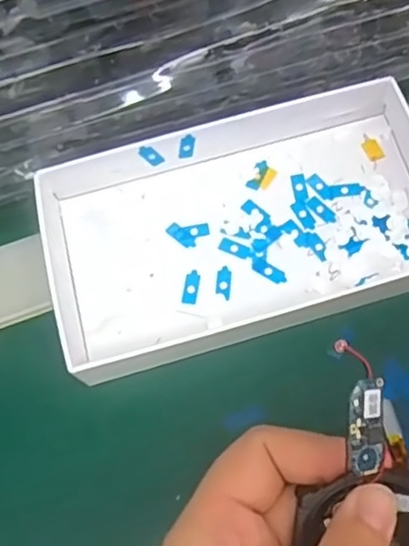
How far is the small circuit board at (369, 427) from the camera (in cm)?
18.9
